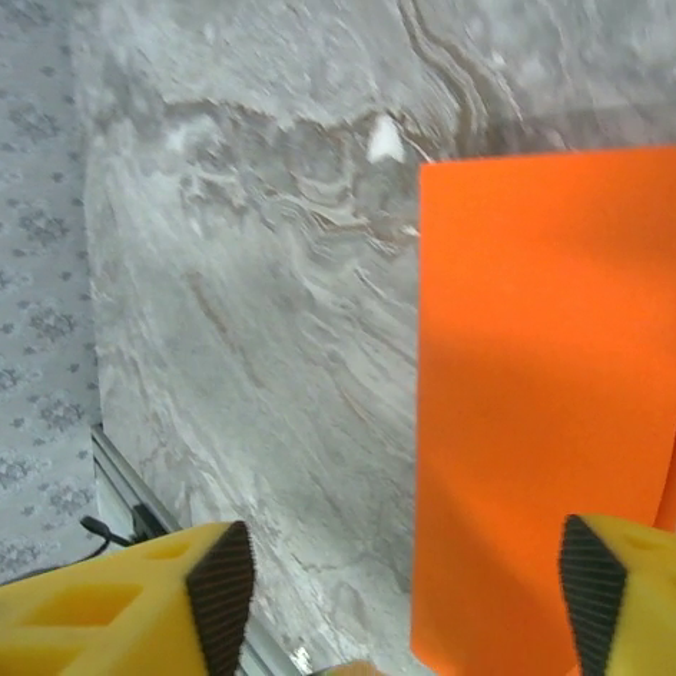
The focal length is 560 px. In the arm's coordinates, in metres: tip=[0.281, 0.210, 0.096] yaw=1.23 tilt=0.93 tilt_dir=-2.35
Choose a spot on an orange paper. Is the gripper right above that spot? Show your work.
Orange paper: at (567, 274)
Spot straight below the gripper: (643, 446)
Gap right in the image ~ -0.020 m
Gap up in the image ~ 0.044 m
Image right, in the arm's axes = (cos(yaw), sin(yaw)) = (cos(1.23), sin(1.23)) = (0.334, 0.942)
Image up, in the arm's axes = (-sin(yaw), cos(yaw)) = (-0.942, 0.334)
Move = gap right * image right + gap up * image up = -0.020 * (0.334, 0.942) + 0.044 * (-0.942, 0.334) = (-0.048, -0.004) m
Goal = tip + move = (0.281, 0.210) + (-0.048, -0.004) = (0.233, 0.206) m
Distance to move = sqrt((-0.048)**2 + (-0.004)**2) = 0.048 m
Lined up (within 0.02 m)? 0.048 >= 0.02, so no
